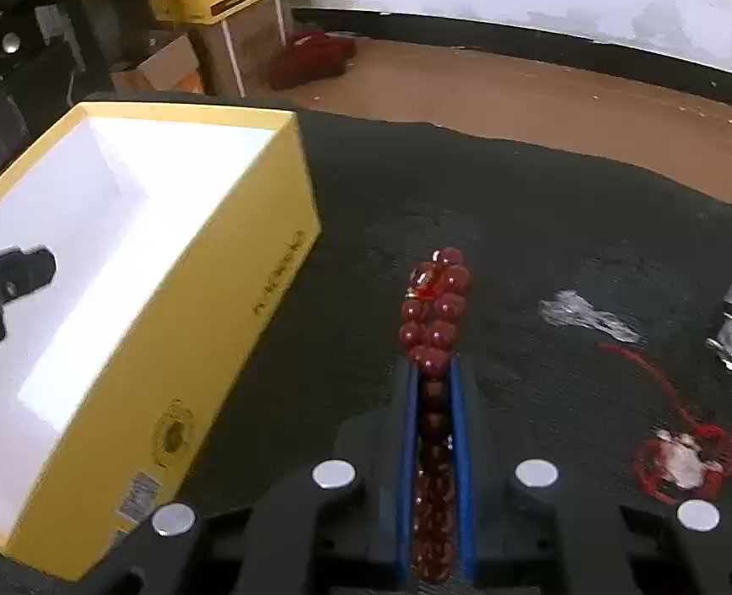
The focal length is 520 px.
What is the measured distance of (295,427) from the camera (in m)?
0.305

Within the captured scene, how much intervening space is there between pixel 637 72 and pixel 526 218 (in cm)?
127.3

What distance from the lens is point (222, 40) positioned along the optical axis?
128.0 cm

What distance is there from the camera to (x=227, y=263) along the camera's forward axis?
292 millimetres

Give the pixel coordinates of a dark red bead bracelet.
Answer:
[435, 303]

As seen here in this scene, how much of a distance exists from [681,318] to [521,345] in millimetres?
119

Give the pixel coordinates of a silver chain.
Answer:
[589,316]

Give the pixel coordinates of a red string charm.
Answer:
[682,455]

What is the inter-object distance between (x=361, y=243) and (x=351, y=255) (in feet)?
0.044

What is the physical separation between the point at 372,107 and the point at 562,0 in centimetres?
65.3

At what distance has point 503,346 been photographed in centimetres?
32.1

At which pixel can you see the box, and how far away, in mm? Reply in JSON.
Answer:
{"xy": [231, 320], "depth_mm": 310}

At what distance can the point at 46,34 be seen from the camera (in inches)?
38.27

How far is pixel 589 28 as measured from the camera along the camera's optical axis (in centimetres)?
126.7

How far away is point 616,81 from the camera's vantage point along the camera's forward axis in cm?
131.5

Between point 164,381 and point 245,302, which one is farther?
point 245,302

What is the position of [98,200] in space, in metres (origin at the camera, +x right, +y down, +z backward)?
(-0.265, -0.087, -0.452)

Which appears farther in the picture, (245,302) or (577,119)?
(577,119)

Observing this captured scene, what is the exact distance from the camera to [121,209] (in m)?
0.455

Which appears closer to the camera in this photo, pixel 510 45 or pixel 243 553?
pixel 243 553

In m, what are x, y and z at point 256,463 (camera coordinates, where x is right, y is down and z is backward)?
(-0.066, 0.099, -0.292)
